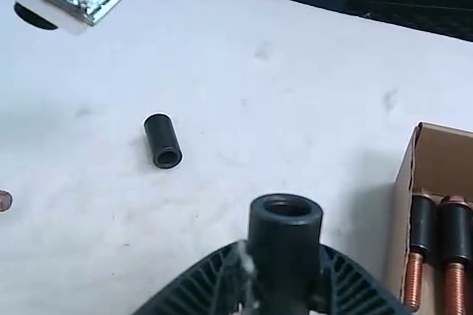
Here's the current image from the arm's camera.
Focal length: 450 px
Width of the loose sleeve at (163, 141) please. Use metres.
Roughly 0.017 m.

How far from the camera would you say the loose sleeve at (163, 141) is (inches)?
Somewhere near 10.7 in.

